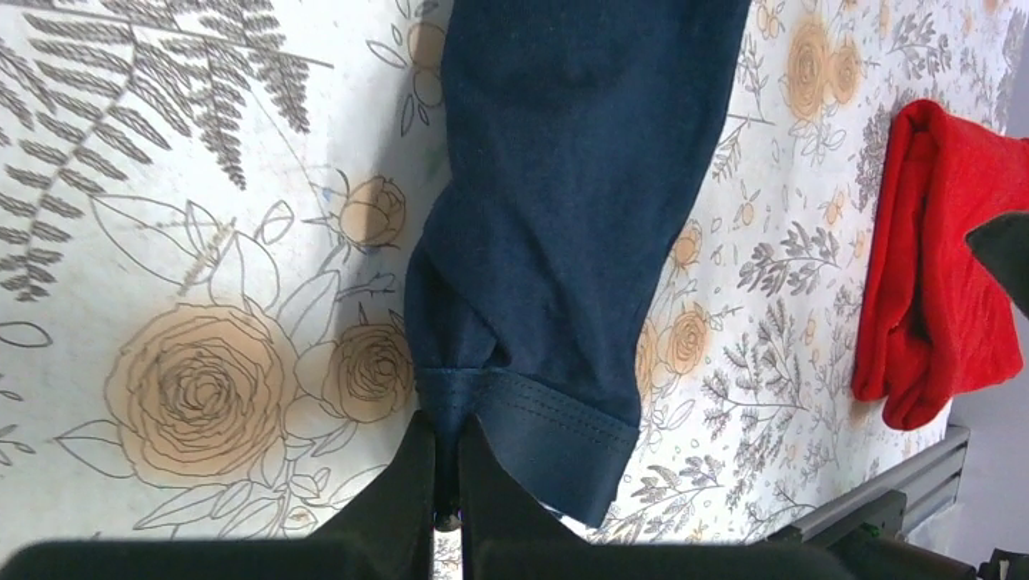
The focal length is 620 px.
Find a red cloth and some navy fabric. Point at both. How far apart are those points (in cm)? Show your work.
Red cloth: pixel (964, 175), depth ≈ 34.9 cm
Navy fabric: pixel (585, 82), depth ≈ 15.0 cm
Difference across the image ≈ 26.1 cm
Depth difference = 34.9 − 15.0 = 19.9 cm
Straight-line distance = √(difference across the image² + depth difference²) = √(26.1² + 19.9²) = 32.8 cm
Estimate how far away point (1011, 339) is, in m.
0.48
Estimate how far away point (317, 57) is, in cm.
13.5
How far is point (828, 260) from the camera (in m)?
0.32
